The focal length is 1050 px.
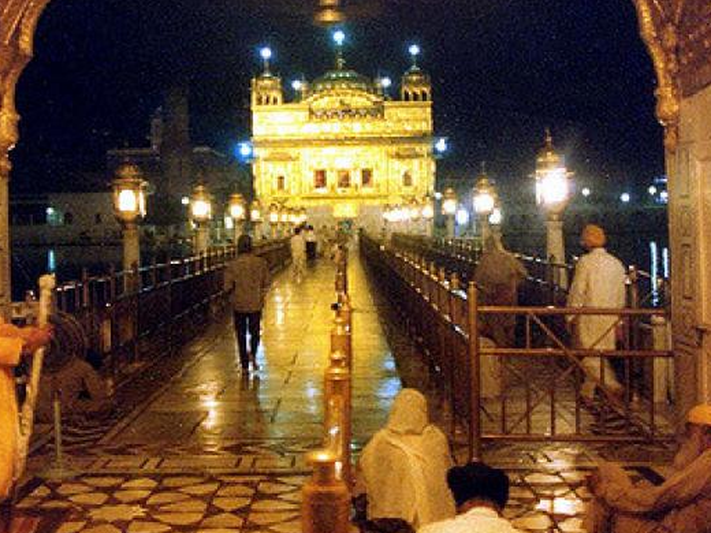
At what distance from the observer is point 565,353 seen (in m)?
8.34

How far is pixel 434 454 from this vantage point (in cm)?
631

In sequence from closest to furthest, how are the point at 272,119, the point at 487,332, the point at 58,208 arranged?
the point at 487,332
the point at 58,208
the point at 272,119

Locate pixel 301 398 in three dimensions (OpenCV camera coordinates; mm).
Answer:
(-610, 1490, 11847)

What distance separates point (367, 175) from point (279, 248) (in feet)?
121

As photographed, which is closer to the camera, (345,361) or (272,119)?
(345,361)

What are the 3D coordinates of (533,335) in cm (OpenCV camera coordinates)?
(280, 109, 1656)

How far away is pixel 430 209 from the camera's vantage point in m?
56.0

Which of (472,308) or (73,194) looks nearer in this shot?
(472,308)

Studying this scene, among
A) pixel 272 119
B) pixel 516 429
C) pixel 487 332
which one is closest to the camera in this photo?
pixel 516 429

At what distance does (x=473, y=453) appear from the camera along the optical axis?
813cm

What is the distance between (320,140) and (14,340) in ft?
236

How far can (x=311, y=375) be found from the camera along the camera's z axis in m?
13.7

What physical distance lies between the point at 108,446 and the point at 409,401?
13.2ft

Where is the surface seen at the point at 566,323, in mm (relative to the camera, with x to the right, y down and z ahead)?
(2639, 710, 13187)

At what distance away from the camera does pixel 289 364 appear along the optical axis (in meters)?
14.8

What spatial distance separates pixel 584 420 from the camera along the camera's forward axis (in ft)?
33.7

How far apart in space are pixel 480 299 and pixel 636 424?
4.72 meters

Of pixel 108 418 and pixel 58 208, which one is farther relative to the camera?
pixel 58 208

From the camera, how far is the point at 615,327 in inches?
389

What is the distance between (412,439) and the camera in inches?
248

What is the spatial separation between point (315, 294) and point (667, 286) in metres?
19.4

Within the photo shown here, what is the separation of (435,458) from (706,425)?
1605 mm
